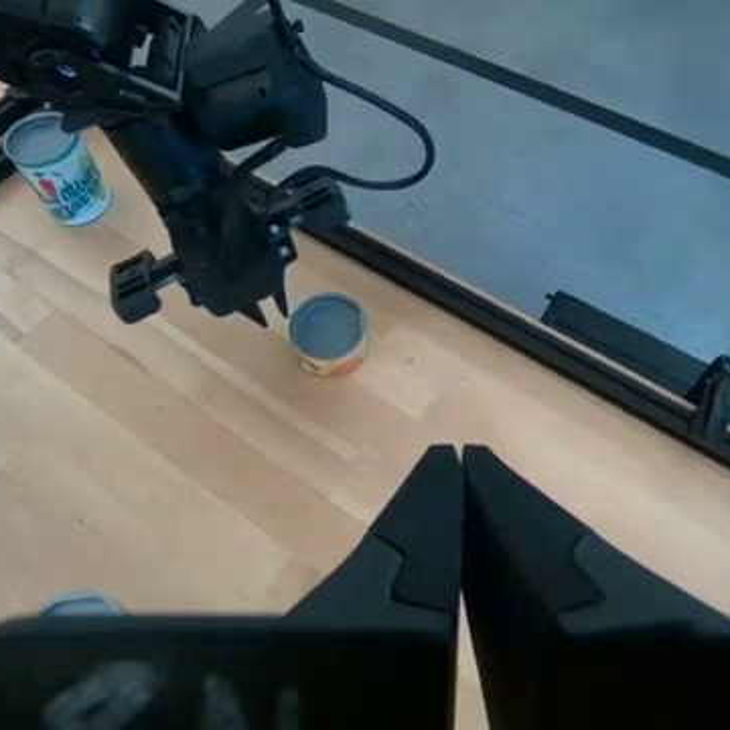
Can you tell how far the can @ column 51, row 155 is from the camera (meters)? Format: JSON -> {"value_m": 0.580}
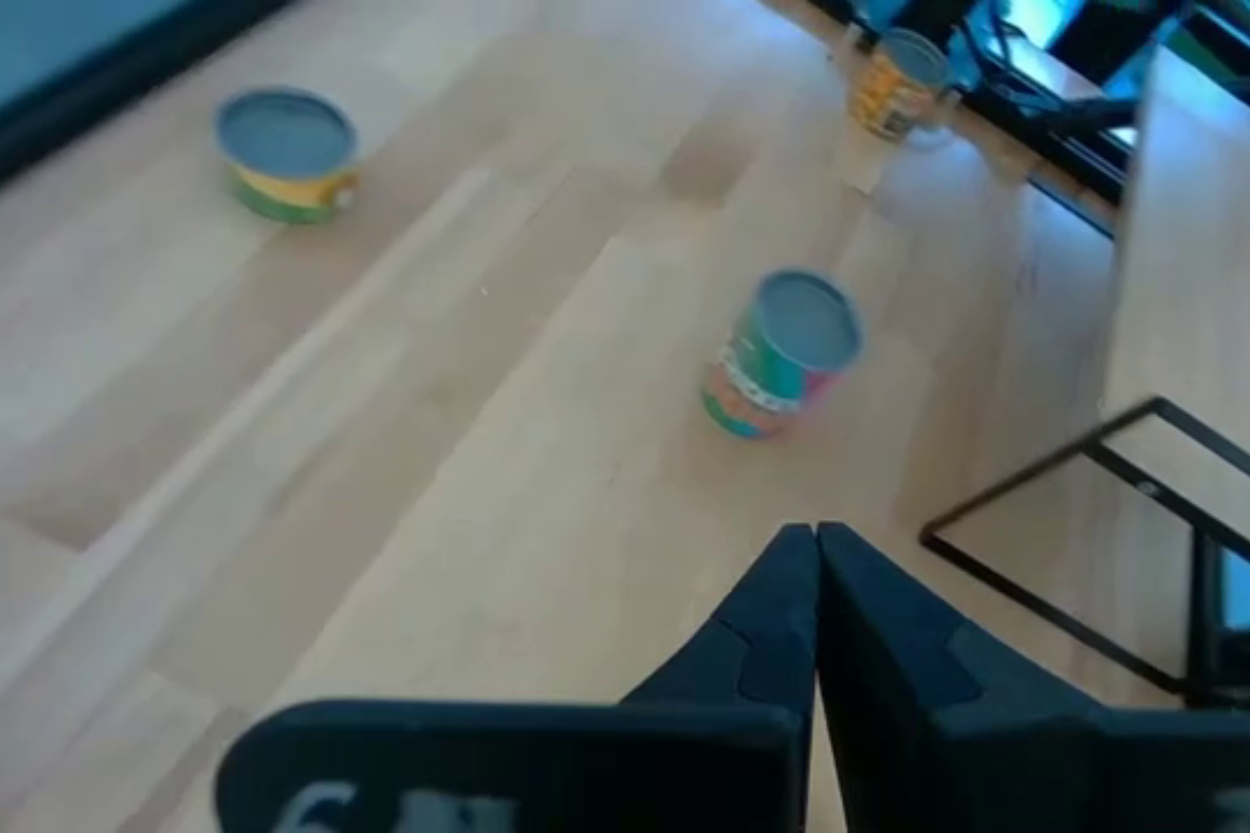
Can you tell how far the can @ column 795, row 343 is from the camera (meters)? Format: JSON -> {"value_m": 0.392}
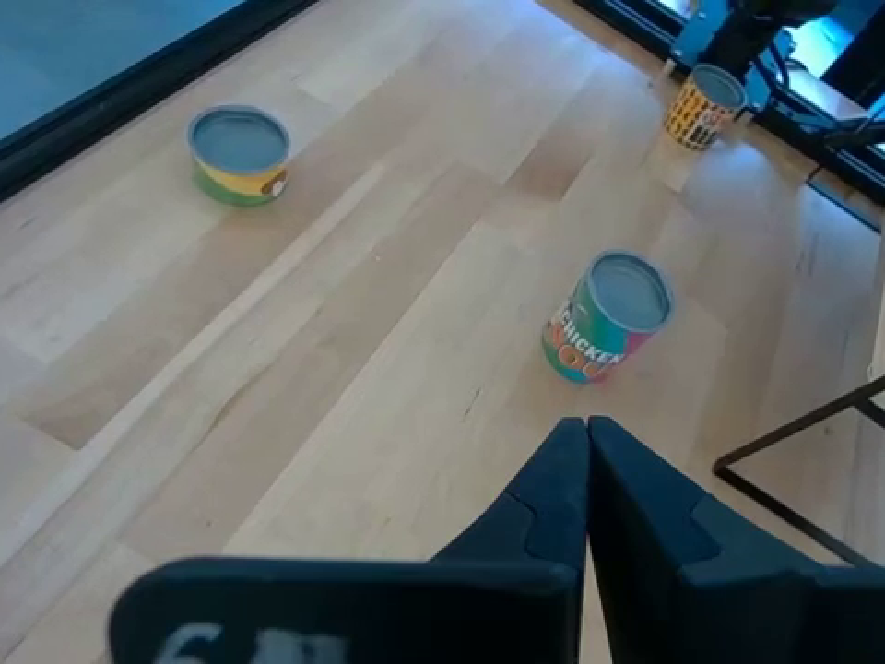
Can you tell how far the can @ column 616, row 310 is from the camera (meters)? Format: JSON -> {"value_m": 0.394}
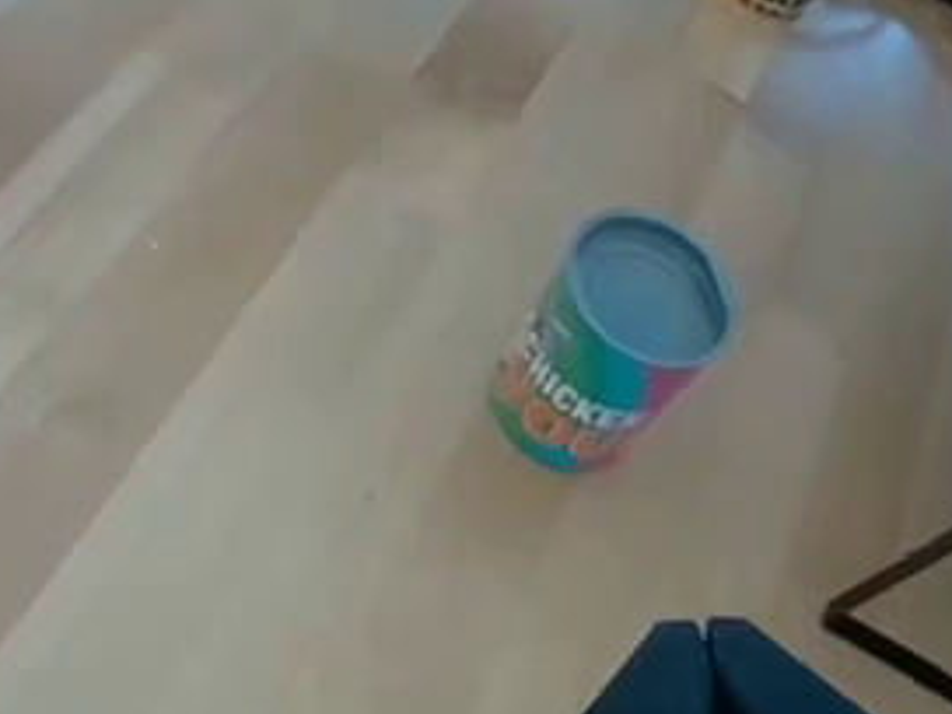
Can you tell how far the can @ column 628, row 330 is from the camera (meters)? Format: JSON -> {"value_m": 0.388}
